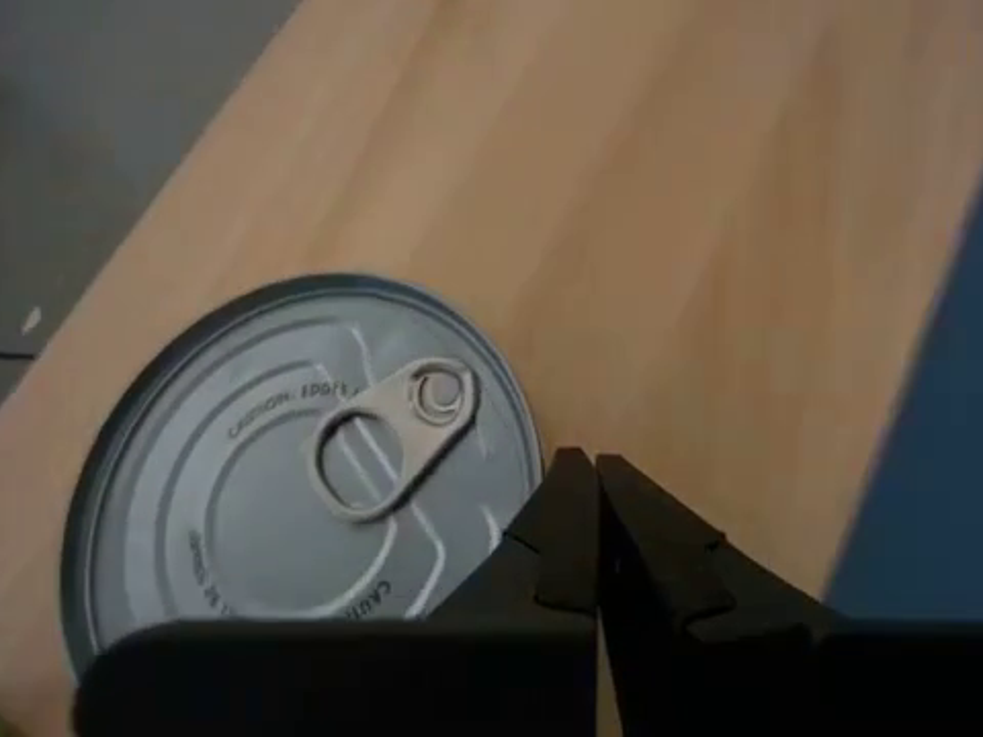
**Question:** How far is the light wooden shelf board located at x=705, y=205 beyond where the jaws currently end, along the gripper axis? I need it in centimetres.
**Answer:** About 5.8 centimeters.

**Question:** Fingertips to the silver pull-tab tin located at x=257, y=471: how far? I need it in centimetres.
**Answer:** About 6.7 centimeters.

**Question:** Before grasping the light wooden shelf board located at x=705, y=205, what lateral and vertical alignment move is needed? I need it in centimetres.
**Answer:** 2.6 centimeters right; 4.0 centimeters up.

